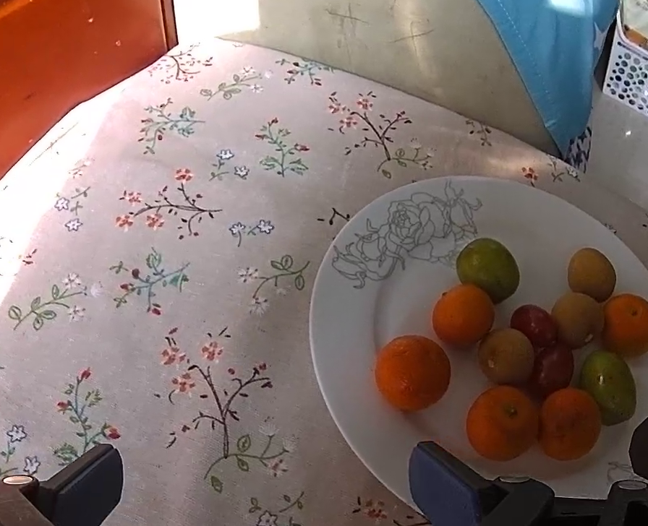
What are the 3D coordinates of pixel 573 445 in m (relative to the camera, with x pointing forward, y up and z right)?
(0.204, -0.074, 0.108)

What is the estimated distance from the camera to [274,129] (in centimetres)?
34.2

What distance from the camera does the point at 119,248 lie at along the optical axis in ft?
0.920

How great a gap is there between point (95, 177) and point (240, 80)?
129 mm

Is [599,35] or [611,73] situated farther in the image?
[611,73]

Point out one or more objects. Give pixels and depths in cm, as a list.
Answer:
- floral-cloth table [158,292]: 26.5 cm
- white plate [354,285]: 25.8 cm

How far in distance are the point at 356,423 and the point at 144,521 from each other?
0.320 feet

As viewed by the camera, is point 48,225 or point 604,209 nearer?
point 48,225

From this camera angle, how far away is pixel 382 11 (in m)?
0.335

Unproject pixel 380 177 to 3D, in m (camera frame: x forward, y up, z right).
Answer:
(0.320, 0.051, 0.034)

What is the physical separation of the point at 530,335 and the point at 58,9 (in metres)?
0.335

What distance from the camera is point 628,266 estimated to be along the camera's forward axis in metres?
0.278

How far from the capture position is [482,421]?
0.208m

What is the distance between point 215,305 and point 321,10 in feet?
0.750

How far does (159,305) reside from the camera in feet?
0.852

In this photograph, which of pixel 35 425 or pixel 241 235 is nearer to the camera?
pixel 35 425

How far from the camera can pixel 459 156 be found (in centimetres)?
33.2

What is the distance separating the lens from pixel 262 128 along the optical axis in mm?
342
